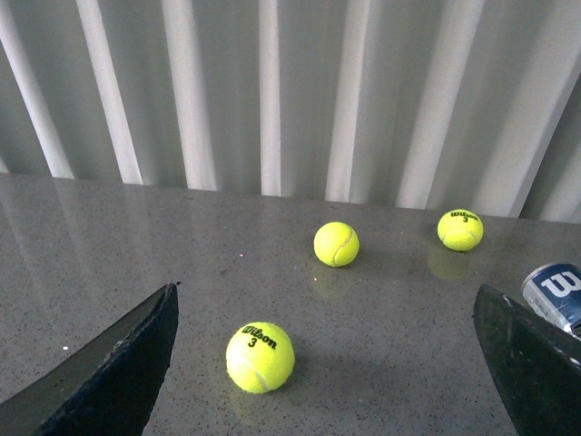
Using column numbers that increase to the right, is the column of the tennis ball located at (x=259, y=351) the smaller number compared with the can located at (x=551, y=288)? Yes
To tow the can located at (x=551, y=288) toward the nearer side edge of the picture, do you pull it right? Yes
